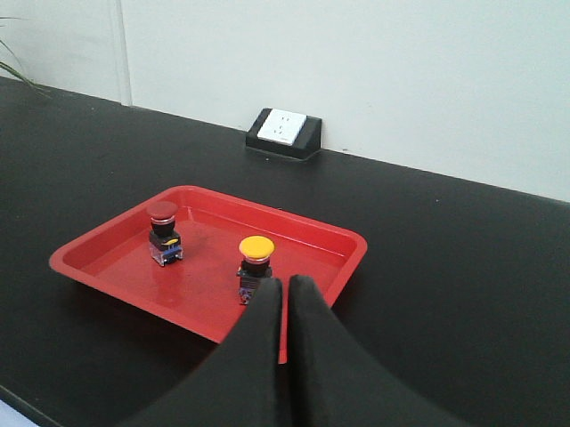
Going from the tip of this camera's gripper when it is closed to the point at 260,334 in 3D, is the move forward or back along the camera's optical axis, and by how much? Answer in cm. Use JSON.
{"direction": "back", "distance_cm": 3.4}

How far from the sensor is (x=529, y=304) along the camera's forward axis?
0.543 metres

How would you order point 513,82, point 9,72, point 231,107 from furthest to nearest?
point 9,72 > point 231,107 > point 513,82

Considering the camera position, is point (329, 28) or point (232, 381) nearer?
point (232, 381)

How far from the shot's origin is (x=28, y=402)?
1.273 feet

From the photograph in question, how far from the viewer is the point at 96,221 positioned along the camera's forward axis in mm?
663

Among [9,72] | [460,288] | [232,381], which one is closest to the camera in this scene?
[232,381]

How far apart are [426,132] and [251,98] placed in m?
0.405

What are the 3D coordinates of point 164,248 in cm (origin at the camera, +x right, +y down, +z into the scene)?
(-15.0, 6.2, 55.2)

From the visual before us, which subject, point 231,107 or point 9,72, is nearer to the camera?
point 231,107

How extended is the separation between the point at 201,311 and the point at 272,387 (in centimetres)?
44.3

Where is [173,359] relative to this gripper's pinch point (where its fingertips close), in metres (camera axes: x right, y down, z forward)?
(-0.110, 0.129, 0.317)

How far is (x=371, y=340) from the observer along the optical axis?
1.558ft

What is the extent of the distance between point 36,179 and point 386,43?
685 mm

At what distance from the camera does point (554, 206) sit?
784mm

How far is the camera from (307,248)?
621mm

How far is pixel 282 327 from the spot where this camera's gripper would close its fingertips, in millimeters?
351

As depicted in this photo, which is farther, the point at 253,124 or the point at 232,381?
the point at 253,124

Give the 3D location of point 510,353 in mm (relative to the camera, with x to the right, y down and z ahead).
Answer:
(239, 163, 469)

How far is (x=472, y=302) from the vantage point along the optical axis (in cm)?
53.9

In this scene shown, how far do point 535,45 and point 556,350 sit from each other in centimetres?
50.2

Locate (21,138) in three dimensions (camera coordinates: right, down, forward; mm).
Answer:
(-567, -132, 959)

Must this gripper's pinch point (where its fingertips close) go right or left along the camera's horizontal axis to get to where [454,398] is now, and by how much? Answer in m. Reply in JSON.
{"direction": "right", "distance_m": 0.159}

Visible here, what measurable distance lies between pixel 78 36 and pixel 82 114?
0.832ft

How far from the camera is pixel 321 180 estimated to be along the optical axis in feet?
2.758

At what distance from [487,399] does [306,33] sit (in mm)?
736

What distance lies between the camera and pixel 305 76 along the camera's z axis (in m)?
0.948
